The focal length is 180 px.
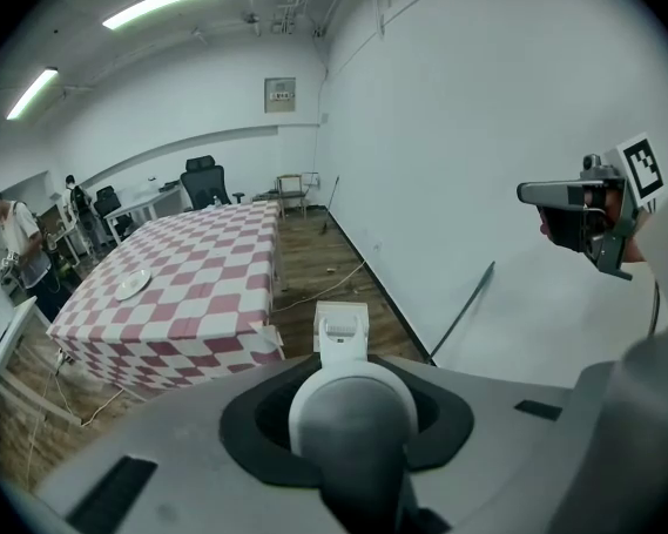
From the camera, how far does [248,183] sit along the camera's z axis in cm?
265.8

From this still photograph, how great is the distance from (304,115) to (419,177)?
8.017 feet

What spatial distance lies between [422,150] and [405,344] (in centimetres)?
119.7

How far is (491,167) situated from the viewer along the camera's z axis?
482mm

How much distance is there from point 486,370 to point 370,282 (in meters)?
1.13

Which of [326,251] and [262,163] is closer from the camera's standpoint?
[326,251]

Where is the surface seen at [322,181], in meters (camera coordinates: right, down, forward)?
(-0.198, -1.408, 2.764)

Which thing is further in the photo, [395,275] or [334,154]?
[334,154]

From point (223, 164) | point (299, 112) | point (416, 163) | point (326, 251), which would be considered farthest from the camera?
point (223, 164)

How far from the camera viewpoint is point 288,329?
1.18 metres

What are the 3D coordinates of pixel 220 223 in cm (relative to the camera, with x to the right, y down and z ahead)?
(-57.6, -22.1, 80.9)

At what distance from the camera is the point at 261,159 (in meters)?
2.50

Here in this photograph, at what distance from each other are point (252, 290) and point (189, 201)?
3.24 meters

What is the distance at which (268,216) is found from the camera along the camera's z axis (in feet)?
2.85

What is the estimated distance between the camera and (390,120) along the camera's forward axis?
0.98 m

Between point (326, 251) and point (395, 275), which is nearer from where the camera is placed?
point (395, 275)

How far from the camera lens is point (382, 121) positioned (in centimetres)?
106.5

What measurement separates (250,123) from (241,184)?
0.97m

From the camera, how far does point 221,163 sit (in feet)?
7.72

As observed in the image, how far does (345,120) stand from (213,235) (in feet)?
6.04

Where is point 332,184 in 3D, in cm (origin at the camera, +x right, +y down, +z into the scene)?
(-2.1, -113.8, 233.9)

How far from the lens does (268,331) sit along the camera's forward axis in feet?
1.23

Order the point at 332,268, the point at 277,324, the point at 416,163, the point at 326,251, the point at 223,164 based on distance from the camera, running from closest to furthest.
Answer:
the point at 416,163
the point at 277,324
the point at 332,268
the point at 326,251
the point at 223,164
